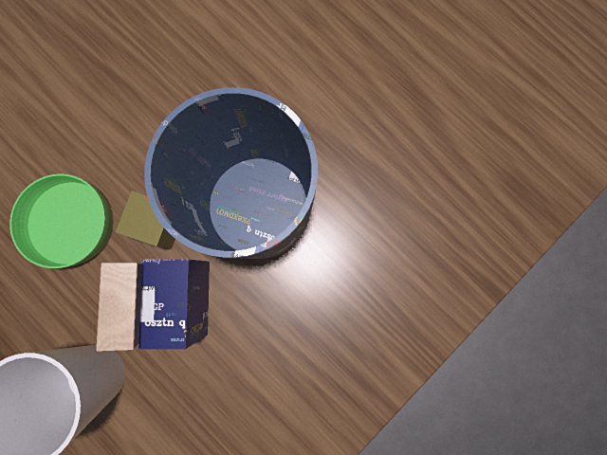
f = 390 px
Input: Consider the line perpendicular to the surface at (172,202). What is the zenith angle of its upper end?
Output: 89°
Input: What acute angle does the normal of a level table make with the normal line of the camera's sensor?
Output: 6°
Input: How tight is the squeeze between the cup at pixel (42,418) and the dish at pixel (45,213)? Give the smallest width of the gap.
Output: 7.1 cm
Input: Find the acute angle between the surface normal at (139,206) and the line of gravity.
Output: 0°
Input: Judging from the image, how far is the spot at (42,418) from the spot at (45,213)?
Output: 18.1 cm
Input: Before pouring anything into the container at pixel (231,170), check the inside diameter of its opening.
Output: 9.8 cm
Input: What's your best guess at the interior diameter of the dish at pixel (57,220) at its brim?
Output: 8.3 cm
